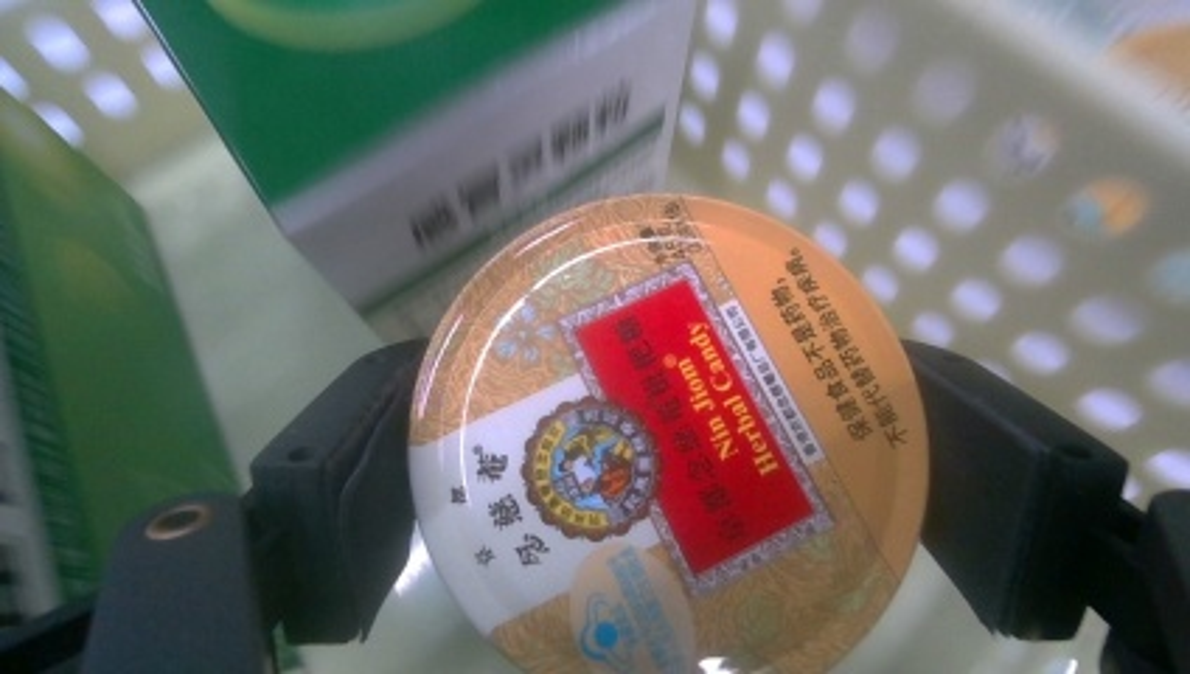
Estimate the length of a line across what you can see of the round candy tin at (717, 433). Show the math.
Physical size ≈ 6.0 cm
Endpoints: (413, 433), (924, 433)
Size in pixels = 924 - 413 = 511 px
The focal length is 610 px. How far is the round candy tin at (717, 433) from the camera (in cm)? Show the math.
Depth = focal length × physical size / size in pixels = 610 × 6.0 / 511 = 7.2 cm
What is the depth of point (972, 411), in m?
0.074
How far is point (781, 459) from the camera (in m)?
0.070
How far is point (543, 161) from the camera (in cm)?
10.7
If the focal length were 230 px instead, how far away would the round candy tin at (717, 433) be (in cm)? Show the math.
Depth = focal length × physical size / size in pixels = 230 × 6.0 / 511 = 2.7 cm
